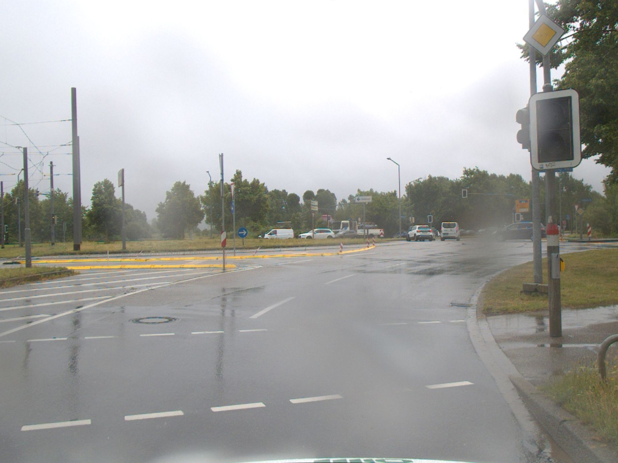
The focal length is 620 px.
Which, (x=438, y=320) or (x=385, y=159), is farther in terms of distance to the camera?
(x=385, y=159)

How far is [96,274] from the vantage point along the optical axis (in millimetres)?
19284

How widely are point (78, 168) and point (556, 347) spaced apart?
104ft

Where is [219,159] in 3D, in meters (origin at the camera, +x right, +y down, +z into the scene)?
(-2.98, -2.26, 20.77)

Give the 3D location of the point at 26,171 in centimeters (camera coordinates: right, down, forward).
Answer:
(-838, -171, 1882)

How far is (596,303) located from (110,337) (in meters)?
8.55

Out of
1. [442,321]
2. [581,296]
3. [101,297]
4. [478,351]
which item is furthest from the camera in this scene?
[101,297]

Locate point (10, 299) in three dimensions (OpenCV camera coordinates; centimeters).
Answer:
(-616, 133, 1309)

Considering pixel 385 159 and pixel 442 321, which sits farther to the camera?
pixel 385 159

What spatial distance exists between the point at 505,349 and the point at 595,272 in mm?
11466

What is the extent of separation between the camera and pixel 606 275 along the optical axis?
55.6 feet

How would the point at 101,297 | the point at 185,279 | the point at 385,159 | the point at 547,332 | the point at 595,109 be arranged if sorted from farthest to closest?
the point at 385,159
the point at 185,279
the point at 595,109
the point at 101,297
the point at 547,332

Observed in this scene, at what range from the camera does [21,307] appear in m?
11.7

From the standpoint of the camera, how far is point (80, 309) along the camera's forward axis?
1130 centimetres

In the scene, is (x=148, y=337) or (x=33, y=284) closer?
(x=148, y=337)

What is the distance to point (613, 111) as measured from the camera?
16225 mm

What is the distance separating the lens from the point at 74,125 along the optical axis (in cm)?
3464

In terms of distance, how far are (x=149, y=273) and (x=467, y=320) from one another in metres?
12.0

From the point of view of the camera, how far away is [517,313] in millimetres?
10701

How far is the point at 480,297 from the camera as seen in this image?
12116mm

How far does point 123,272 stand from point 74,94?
18197 mm

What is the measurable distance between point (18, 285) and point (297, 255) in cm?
1449

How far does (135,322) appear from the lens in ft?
32.3
